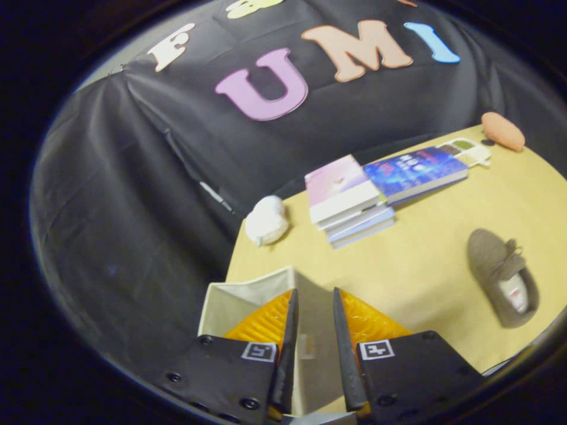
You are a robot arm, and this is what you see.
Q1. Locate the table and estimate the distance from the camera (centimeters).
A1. column 425, row 260, 29 centimetres

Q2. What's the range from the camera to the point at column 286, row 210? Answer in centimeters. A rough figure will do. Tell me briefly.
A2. About 70 centimetres from the camera.

